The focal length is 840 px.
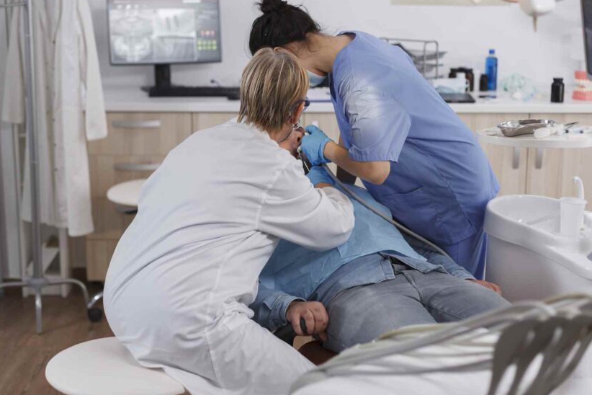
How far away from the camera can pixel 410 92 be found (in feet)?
7.14

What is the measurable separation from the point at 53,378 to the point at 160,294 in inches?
10.5

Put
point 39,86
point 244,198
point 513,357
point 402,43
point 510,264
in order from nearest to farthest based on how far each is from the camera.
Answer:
1. point 513,357
2. point 244,198
3. point 510,264
4. point 39,86
5. point 402,43

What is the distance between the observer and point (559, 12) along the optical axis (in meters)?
3.94

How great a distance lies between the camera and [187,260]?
1650 millimetres

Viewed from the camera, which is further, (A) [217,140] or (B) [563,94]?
(B) [563,94]

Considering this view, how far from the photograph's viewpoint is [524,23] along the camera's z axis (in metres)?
3.97

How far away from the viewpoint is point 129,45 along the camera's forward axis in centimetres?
375

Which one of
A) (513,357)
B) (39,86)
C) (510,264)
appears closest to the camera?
(513,357)

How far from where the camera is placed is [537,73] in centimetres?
401

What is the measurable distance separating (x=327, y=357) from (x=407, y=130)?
0.63 metres

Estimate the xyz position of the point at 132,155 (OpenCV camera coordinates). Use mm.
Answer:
(-700, -180, 3575)

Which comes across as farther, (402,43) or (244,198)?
(402,43)

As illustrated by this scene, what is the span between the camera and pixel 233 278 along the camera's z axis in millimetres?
1695

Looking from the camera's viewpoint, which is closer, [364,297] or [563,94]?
[364,297]

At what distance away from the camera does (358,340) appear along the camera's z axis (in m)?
1.72

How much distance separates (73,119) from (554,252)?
2084mm

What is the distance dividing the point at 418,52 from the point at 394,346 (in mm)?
2975

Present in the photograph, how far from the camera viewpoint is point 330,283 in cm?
191

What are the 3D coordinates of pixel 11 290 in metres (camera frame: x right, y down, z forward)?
(-1.26, 0.41, 3.72)

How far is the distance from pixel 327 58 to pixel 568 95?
200cm

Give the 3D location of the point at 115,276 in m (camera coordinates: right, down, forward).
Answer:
(-0.37, 0.16, 1.74)

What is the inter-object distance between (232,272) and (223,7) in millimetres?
2495
